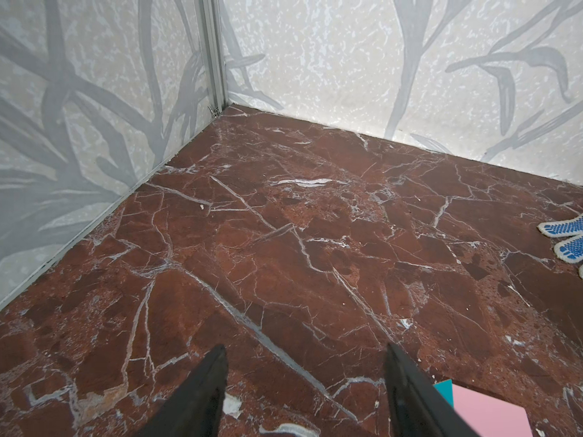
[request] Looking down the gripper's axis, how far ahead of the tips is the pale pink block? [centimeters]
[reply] 4.6cm
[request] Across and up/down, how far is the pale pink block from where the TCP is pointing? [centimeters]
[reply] right 15.7cm / down 13.7cm
